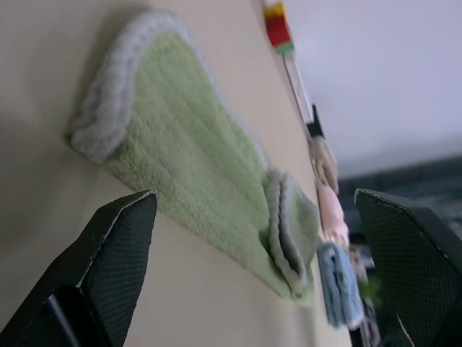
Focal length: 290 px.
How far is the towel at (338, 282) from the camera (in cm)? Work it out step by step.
True span: about 14.8 cm
Opposite edges: (331, 243), (348, 327)
Apparent span = sqrt((348 - 331)^2 + (327 - 243)^2) = 86 px
Depth = focal length * true span / apparent span = 290 * 14.8 / 86 = 49.9 cm
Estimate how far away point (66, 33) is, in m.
0.10
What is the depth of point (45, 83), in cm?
8.7
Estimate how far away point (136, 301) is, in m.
0.08
